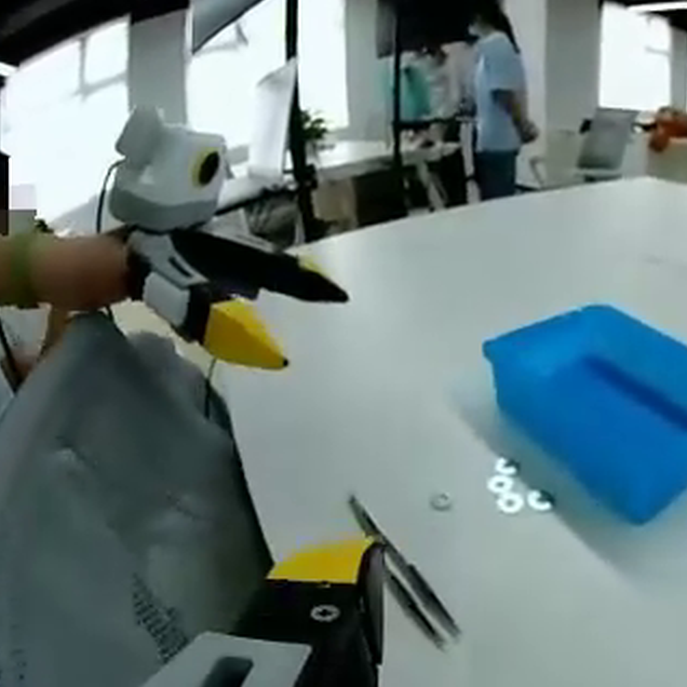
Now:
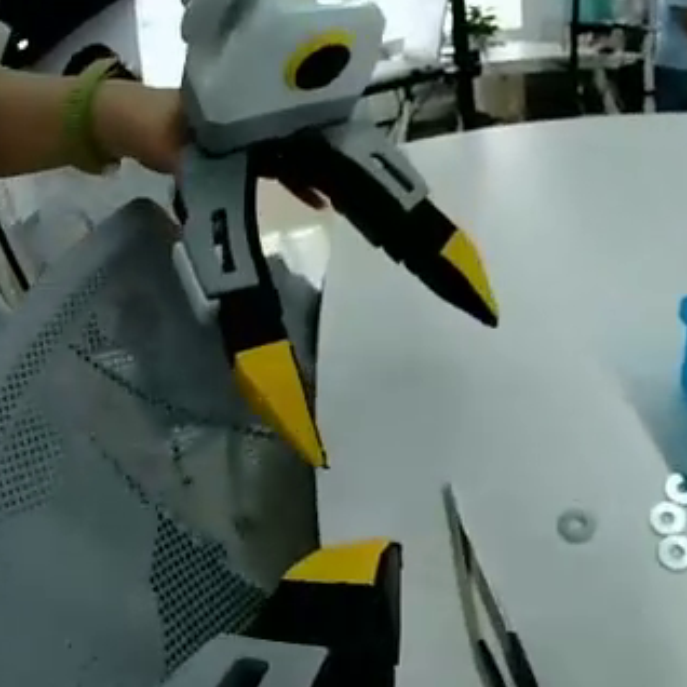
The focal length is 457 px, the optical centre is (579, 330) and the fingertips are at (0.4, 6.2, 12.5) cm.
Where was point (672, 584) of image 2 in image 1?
[512, 522]
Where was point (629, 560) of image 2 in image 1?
[480, 513]
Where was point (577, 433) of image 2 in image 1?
[431, 445]
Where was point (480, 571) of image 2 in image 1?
[384, 536]
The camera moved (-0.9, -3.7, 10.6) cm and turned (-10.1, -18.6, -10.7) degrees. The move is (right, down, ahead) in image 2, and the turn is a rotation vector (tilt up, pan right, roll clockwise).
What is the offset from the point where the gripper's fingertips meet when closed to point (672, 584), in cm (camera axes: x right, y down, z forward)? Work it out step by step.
Same point in image 1: (512, 522)
Lens distortion: too large to triangulate
Estimated depth ≈ 16.0 cm
Right of the camera ≈ 3.7 cm
Down from the camera ≈ 10.2 cm
From the fingertips = (right, down, depth) - fingertips = (3.7, 10.2, 16.0) - (0.4, 6.2, 12.5) = (3.3, 4.0, 3.5) cm
Would closing now pinch that exact spot? no
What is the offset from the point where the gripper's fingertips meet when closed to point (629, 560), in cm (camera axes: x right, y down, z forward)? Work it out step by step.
Same point in image 1: (480, 513)
Lens distortion: large, but it mostly cancels out here
Corrected for the turn = (480, 513) rotated by (10.1, 18.6, 10.7) degrees = (608, 415)
Parallax in y = 415 - 560 = -145 px
Pixels from centre = 415 - 330 = 85 px
Depth = (focal length × move down - pixels from centre × move ahead) / parallax = (457 × (-3.7) - 85 × 10.6) / (-145) = (-1690.9 - 901) / (-145) = -2591.9 / (-145) = 17.9 cm
Right of the camera ≈ 2.2 cm
Down from the camera ≈ 10.0 cm
From the fingertips = (right, down, depth) - fingertips = (2.2, 10.0, 17.9) - (0.4, 6.2, 12.5) = (1.8, 3.8, 5.4) cm
Would closing now pinch that exact spot? no
